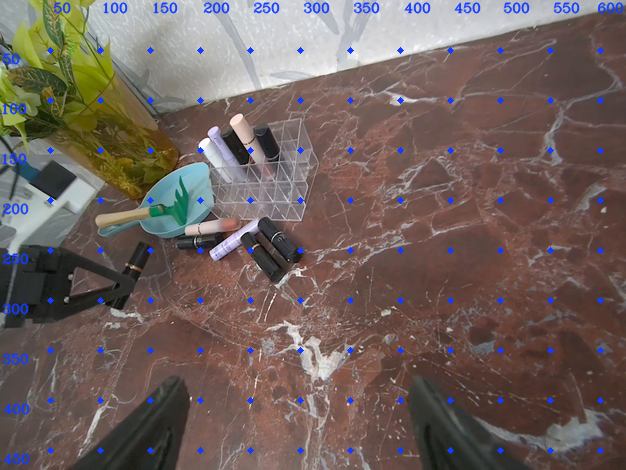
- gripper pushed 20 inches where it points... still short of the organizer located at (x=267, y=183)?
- nope
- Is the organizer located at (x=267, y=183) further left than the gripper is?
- yep
